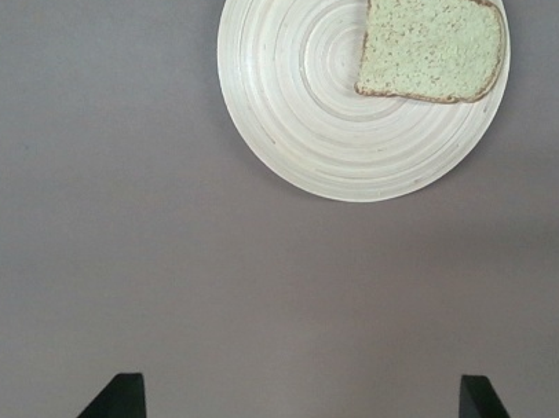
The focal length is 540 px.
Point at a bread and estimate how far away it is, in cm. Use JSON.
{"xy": [430, 43], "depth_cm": 54.2}
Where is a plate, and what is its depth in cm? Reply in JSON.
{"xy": [299, 62], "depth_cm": 58.1}
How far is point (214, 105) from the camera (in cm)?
60.7
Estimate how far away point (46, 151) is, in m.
0.621
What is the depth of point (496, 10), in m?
0.519
